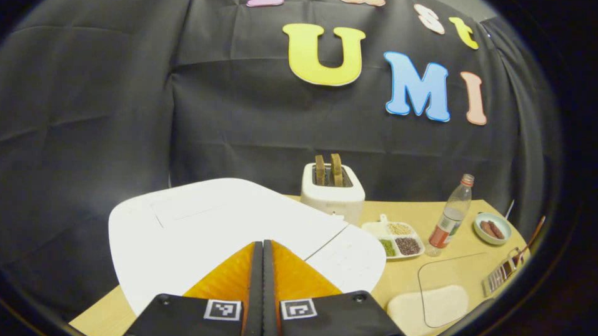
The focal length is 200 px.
Q: Point (149, 44) or the rice cooker at (212, 230): which one is farther away from the camera?
A: point (149, 44)
Q: Point (280, 225) or the white toaster at (332, 190): which one is farther away from the camera?
A: white toaster at (332, 190)
Q: Point (104, 211) or point (422, 168): which one is farther away from the camera?
A: point (422, 168)
Q: Point (292, 167) or point (284, 280): which one is farther away from the camera?
A: point (292, 167)
Q: Can you measure the rice cooker at (212, 230) to the white toaster at (332, 190)? Report lengths in inches. Just the number.
A: 8.5
